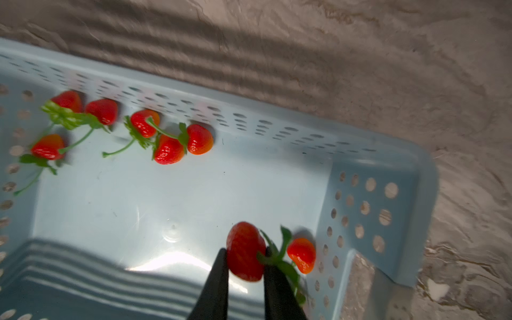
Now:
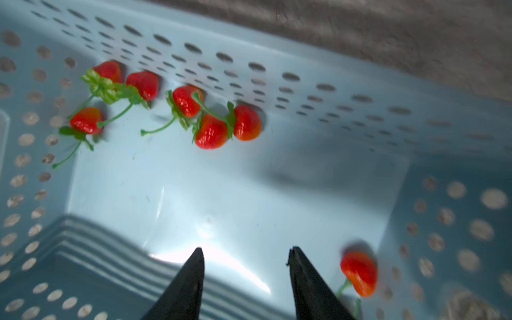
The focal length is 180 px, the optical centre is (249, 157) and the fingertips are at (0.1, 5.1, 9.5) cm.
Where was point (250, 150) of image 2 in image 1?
[205, 161]
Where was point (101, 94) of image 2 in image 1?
[61, 122]
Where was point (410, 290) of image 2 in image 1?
[332, 261]
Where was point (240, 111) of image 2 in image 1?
[192, 130]
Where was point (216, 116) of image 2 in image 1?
[171, 136]
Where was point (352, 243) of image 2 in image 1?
[296, 231]
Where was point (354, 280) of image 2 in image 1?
[297, 261]
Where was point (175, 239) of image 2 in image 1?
[144, 249]
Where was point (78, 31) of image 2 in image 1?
[34, 71]
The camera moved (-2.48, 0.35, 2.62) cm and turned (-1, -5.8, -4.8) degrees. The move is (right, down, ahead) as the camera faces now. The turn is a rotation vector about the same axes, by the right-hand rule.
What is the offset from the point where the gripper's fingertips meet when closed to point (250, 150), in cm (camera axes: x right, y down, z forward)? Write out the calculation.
Same point in image 1: (205, 161)
Lens distortion: small
Corrected for the turn = (205, 161) rotated by (1, 5.8, 4.8) degrees = (224, 155)
Shift in x = 224 - 250 = -26 px
Pixels from centre = 224 - 249 = -25 px
Depth = (focal length * move right - pixels from centre * move ahead) / shift = (180 * (-2.48) - (-25) * 2.62) / (-26) = (-446.4 - (-65.5)) / (-26) = -380.9 / (-26) = 14.6 cm
Right of the camera = (x - centre x) * depth / focal length = (250 - 249) * 14.6 / 180 = 0.1 cm
Down from the camera = (y - centre y) * depth / focal length = (150 - 157) * 14.6 / 180 = -0.6 cm
From the fingertips = (right, down, depth) - fingertips = (0.1, -0.6, 14.6) - (0.1, 5.1, 9.5) = (0.0, -5.7, 5.1) cm
If I closed now, would that point be between the fingertips? no
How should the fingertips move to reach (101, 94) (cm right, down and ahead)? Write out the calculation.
Same point in image 1: (61, 122)
Lens distortion: small, but non-square pixels can throw off triangulation
Depth by eye ~ 15.1 cm
Right of the camera ~ -12.5 cm
Down from the camera ~ -4.9 cm
From the fingertips = (right, down, depth) - fingertips = (-12.5, -4.9, 15.1) - (0.1, 5.1, 9.5) = (-12.6, -10.0, 5.6) cm
If I closed now, would that point be between the fingertips? no
